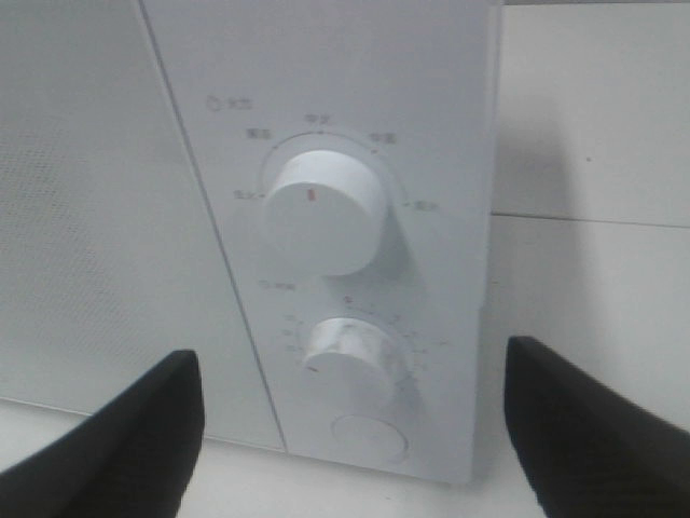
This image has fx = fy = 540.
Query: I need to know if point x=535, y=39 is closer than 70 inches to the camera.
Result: yep
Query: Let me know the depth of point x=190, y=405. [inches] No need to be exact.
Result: 4 inches
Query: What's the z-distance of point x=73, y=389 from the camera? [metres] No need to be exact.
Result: 0.29 metres
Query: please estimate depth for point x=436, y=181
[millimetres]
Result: 158 millimetres
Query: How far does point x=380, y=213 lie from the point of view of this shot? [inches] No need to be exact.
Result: 6 inches
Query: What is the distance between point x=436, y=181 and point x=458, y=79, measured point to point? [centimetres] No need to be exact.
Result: 3 centimetres
